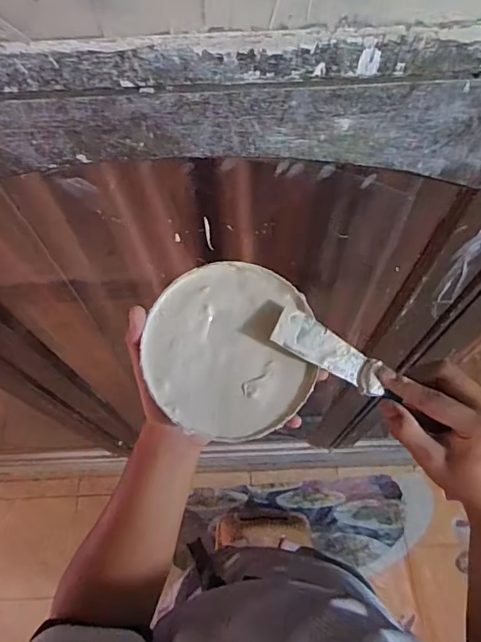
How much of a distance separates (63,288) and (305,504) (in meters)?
1.504

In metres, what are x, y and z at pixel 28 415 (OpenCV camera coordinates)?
(-0.903, 0.405, 1.960)

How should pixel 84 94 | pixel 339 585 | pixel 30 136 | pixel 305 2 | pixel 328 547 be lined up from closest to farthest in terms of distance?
pixel 305 2 → pixel 84 94 → pixel 30 136 → pixel 339 585 → pixel 328 547

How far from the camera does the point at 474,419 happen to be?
370mm

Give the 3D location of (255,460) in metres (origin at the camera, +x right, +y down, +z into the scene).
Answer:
(0.064, 0.606, 1.997)

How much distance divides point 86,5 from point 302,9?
128mm

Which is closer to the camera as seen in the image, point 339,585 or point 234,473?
point 339,585

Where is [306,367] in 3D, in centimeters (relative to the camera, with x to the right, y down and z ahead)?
(5.7, 4.0, 39.7)

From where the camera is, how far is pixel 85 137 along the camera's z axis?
372mm

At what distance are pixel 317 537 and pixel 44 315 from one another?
1.503 metres

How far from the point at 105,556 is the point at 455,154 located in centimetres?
48.1

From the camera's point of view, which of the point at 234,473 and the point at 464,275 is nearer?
the point at 464,275

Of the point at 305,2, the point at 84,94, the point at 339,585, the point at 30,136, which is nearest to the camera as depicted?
the point at 305,2

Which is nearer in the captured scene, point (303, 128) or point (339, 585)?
point (303, 128)

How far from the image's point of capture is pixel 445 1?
0.273 m

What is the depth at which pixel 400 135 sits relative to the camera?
38.1cm

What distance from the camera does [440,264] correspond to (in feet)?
1.852

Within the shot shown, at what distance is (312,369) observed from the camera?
396 mm

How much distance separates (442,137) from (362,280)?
589mm

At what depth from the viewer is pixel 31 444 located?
1.956 m

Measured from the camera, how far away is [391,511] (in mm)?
1931

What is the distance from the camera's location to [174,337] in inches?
15.41

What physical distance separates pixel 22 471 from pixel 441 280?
1.906 meters
